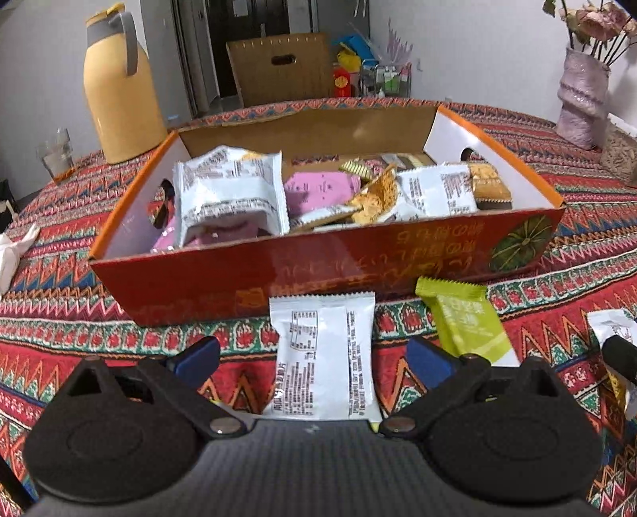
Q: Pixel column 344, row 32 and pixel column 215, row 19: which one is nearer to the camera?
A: Pixel column 344, row 32 is nearer the lens.
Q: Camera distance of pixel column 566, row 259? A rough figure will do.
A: I'd say 0.2 m.
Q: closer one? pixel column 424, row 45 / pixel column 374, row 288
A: The nearer one is pixel column 374, row 288.
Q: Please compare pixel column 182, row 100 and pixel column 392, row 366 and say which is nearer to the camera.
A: That would be pixel column 392, row 366.
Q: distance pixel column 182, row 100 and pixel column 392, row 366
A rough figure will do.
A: Close to 3.5 m.
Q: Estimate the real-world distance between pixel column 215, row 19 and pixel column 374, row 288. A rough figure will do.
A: They're about 4.9 m apart.
